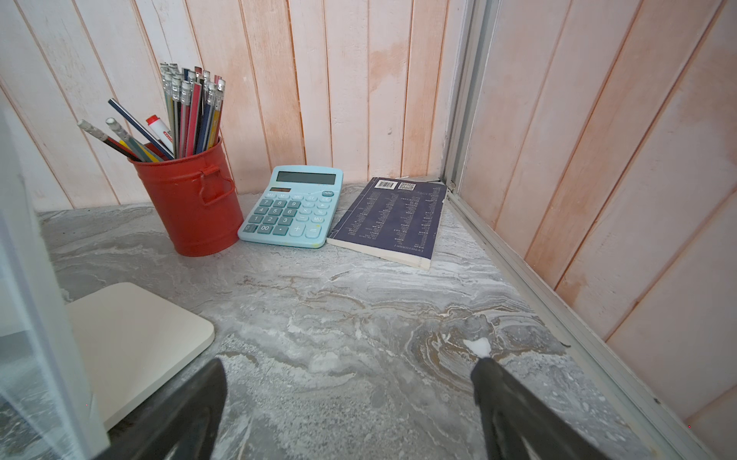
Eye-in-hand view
Q: With respect to the gripper, is the red pencil pot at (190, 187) located on the left or on the right? Reply in plain English.
A: Easy: left.
Q: With respect to the gripper, is the calculator located on the left or on the right? Reply in plain English.
A: Easy: left.
Q: How much more must the gripper move forward for its fingers to be level with the calculator? (Unit: centimetres) Round it. Reply in plain English.
A: Estimated 26 centimeters.
Q: What's the forward offset of the red pencil pot from the fingertips along the tool axis? (Unit: centimetres) Round it. Reply in plain English.
A: 21 centimeters.
